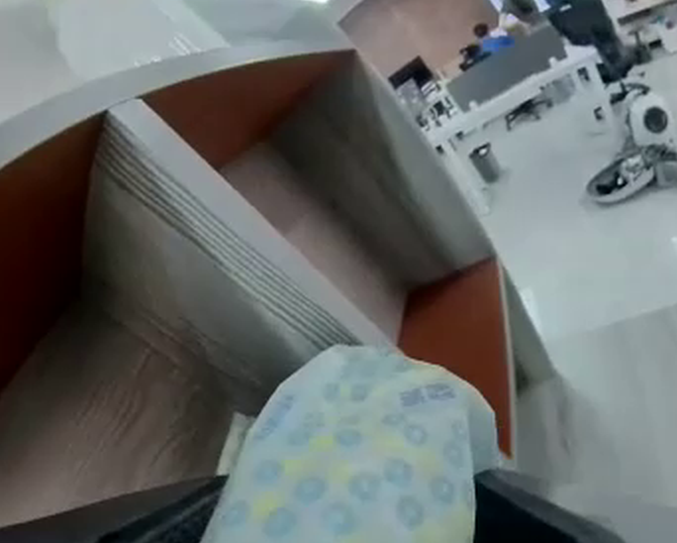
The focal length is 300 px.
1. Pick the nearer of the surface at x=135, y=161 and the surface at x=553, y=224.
The surface at x=135, y=161 sits closer.
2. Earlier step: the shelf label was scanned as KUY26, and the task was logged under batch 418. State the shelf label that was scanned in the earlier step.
KUY26
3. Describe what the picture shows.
A gripper holds a pale packet patterned with blue rings and yellow patches in front of an open shelf unit, with an office area in the background.
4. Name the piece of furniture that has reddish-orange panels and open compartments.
A shelf unit
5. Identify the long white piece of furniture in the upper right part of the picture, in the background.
An office desk
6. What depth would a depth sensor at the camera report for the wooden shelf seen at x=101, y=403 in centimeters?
Its depth is about 13.0 cm.
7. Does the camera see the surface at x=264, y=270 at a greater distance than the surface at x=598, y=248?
No
